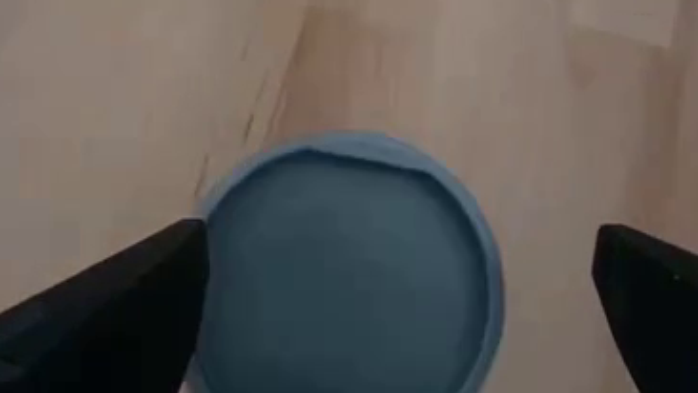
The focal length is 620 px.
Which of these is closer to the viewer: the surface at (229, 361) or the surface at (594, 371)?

The surface at (229, 361), I think.

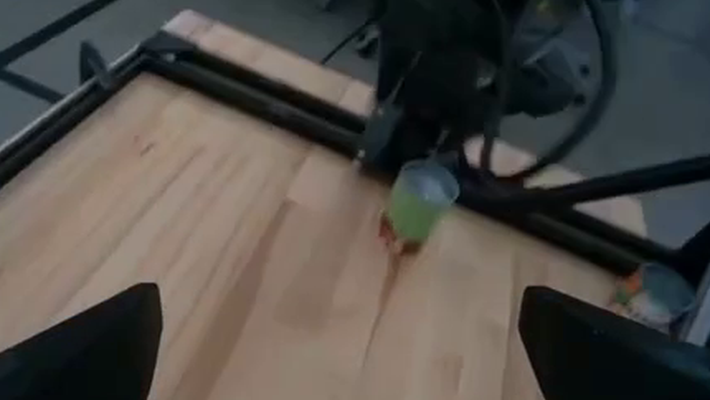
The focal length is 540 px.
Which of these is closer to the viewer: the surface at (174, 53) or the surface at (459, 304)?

The surface at (459, 304), I think.

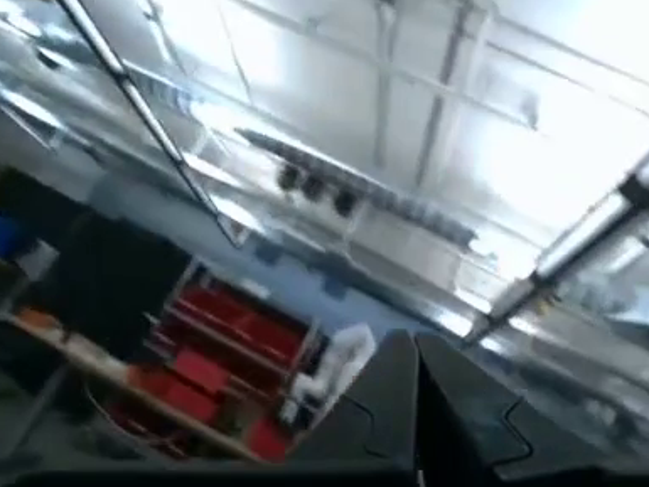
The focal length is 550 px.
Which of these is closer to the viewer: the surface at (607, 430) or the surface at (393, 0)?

The surface at (393, 0), I think.

